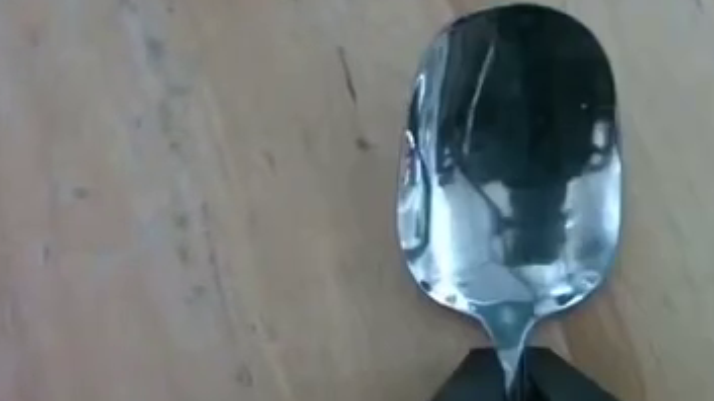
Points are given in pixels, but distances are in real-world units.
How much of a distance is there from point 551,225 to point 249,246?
47 mm

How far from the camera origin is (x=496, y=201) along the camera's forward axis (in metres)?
0.088

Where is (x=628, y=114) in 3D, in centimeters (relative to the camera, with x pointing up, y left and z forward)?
(1.3, -4.2, 9.8)

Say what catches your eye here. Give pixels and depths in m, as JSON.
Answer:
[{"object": "silver spoon", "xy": [510, 158], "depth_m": 0.089}]

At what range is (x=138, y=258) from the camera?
0.354ft

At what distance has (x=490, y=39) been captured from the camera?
0.093 meters

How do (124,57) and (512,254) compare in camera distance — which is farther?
(124,57)

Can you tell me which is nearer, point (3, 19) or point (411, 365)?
point (411, 365)

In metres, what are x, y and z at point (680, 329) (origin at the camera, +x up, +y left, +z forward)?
(-0.019, -0.047, 0.089)

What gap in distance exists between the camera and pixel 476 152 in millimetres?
90

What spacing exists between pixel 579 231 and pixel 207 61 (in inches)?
2.57

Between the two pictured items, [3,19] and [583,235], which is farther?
[3,19]

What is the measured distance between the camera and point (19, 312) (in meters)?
0.110

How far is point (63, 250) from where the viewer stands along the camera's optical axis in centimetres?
11.0

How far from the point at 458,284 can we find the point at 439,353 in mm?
14

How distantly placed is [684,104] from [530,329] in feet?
0.139

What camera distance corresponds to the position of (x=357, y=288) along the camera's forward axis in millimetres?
101

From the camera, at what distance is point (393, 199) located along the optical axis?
4.04 inches
